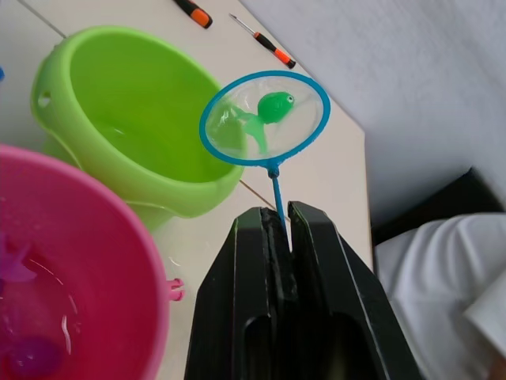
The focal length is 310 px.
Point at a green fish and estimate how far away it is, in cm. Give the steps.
Pixel: (274, 104)
Opposite edges: (245, 132), (288, 113)
Size in the image = sqrt((288 - 245)^2 + (132 - 113)^2) = 47 px
True size ≈ 2.8 cm
Depth = focal length * true size / size in the image = 310 * 2.8 / 47 = 18.5 cm
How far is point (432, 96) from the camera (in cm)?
69.6
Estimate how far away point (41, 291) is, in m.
0.16
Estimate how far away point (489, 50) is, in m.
0.61
